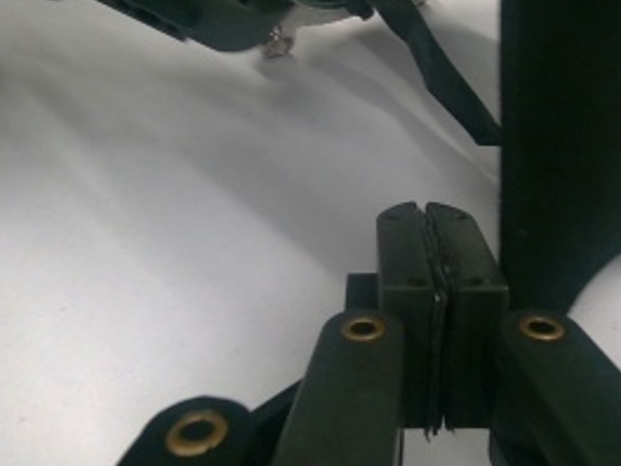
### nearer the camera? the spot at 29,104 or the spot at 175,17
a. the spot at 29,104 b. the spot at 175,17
b

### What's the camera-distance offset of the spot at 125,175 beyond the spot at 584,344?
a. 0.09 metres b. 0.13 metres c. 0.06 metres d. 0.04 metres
a

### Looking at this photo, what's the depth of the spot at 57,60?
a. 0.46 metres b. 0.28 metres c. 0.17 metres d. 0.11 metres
c

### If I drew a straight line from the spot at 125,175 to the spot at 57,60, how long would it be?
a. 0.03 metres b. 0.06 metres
b

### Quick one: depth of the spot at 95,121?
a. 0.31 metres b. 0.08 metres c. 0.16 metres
c

